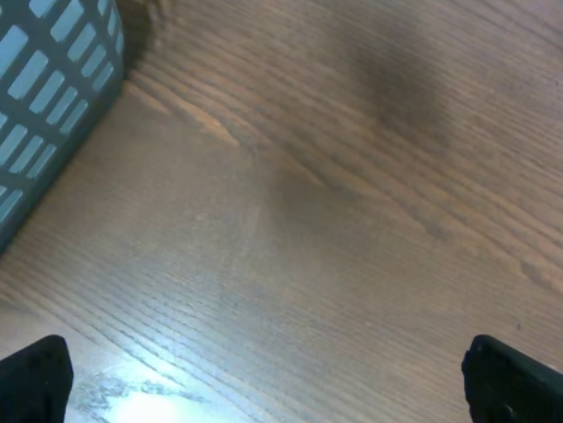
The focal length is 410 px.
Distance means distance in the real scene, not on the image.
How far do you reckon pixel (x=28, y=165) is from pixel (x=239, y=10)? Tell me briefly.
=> roughly 21.0 cm
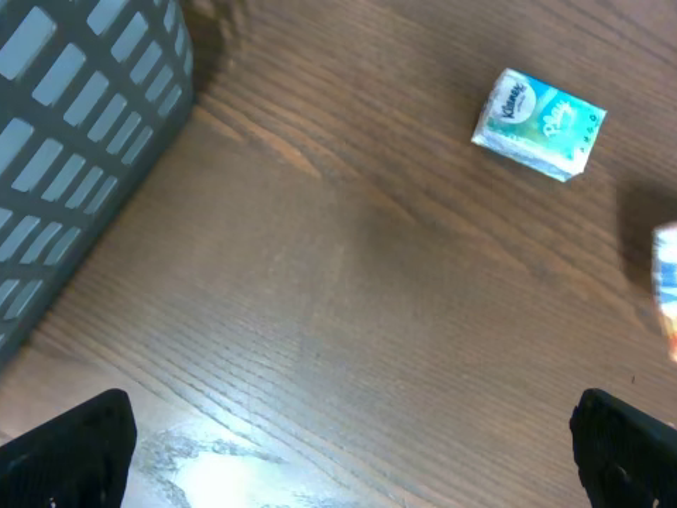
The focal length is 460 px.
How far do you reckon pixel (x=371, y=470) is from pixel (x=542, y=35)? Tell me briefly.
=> roughly 34.1 cm
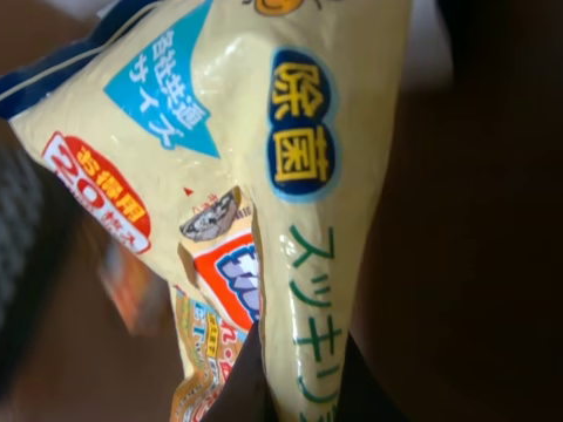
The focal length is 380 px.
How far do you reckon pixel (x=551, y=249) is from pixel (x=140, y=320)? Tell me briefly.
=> roughly 27.7 cm
